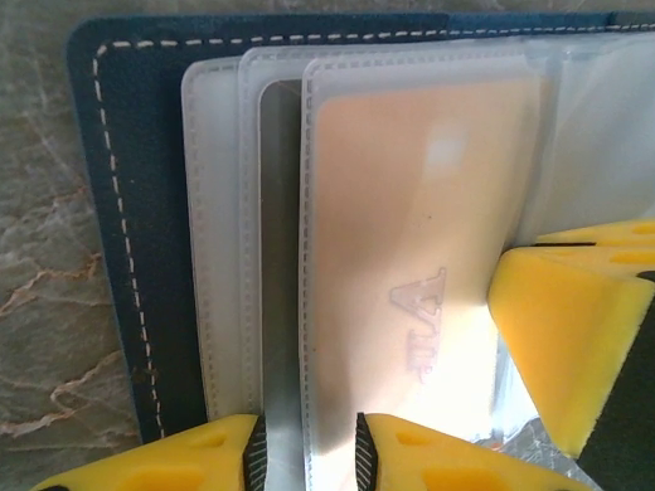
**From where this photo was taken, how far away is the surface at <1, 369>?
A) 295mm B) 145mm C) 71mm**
C

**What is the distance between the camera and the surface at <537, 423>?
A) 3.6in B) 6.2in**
B

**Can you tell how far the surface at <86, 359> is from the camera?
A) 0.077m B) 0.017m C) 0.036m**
A

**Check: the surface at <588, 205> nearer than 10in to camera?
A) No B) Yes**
B

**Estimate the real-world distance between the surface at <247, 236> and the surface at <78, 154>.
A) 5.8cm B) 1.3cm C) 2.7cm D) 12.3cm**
C

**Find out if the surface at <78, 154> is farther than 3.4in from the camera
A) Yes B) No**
B

